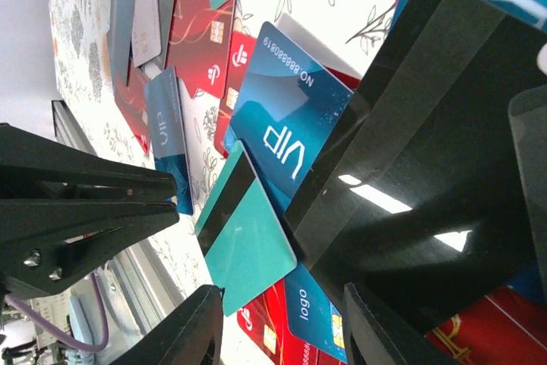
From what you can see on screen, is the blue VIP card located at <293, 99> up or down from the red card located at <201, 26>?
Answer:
Down
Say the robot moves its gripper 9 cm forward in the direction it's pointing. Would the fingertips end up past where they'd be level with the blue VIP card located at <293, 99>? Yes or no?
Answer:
Yes
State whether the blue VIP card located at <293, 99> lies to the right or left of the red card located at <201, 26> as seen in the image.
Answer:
Right
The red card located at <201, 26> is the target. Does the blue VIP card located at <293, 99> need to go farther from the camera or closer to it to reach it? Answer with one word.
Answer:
Farther
